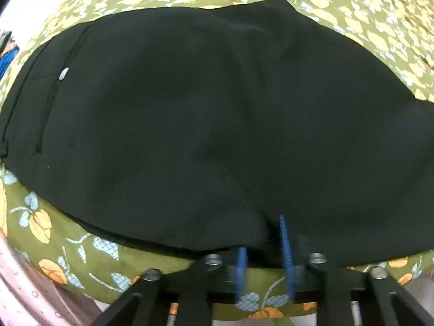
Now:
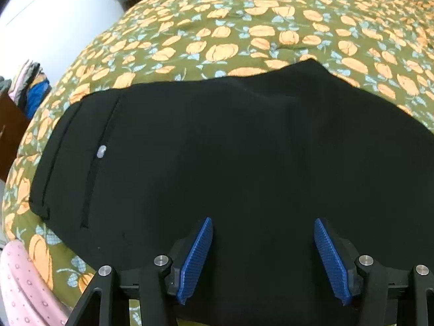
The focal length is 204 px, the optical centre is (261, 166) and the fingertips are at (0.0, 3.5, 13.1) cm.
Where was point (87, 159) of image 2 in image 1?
[49, 83]
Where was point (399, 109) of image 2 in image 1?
[365, 50]
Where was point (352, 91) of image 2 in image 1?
[317, 28]
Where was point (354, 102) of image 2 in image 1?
[319, 38]
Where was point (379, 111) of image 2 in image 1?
[344, 51]
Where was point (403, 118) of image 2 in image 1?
[368, 60]
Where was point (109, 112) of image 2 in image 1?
[76, 41]
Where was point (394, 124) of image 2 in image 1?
[359, 65]
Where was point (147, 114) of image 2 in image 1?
[110, 37]
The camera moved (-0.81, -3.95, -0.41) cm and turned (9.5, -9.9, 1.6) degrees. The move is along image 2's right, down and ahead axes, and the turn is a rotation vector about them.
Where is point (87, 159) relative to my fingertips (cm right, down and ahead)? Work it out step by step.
Match in image 1: (49, 83)
Lens distortion: too large to triangulate
Depth by eye ≈ 13.1 cm
Right of the camera ≈ -15.5 cm
Down from the camera ≈ -0.7 cm
From the fingertips = (right, down, depth) - fingertips = (-15.5, -0.7, 13.1) - (0.0, 3.5, 13.1) = (-15.5, -4.2, 0.0) cm
If I closed now, would that point be between the fingertips? no
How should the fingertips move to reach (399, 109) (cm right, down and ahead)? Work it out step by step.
Match in image 1: (365, 50)
Lens distortion: too large to triangulate
Depth by eye ≈ 17.1 cm
Right of the camera ≈ 14.4 cm
Down from the camera ≈ -6.0 cm
From the fingertips = (right, down, depth) - fingertips = (14.4, -6.0, 17.1) - (0.0, 3.5, 13.1) = (14.4, -9.5, 4.0) cm
If I closed now, would that point be between the fingertips? no
